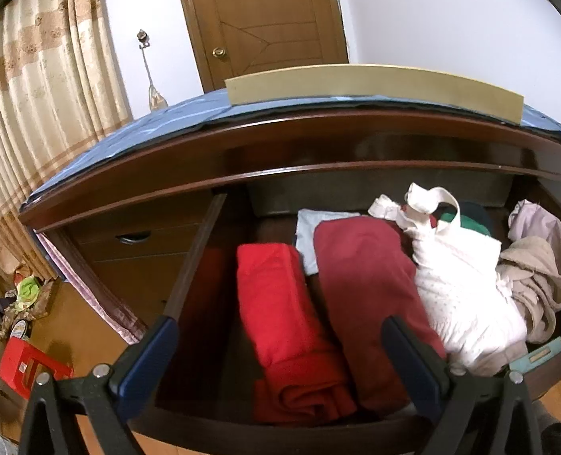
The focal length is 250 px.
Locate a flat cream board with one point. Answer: (370, 83)
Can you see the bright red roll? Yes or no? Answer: yes
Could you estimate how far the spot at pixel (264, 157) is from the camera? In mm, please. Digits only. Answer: 185
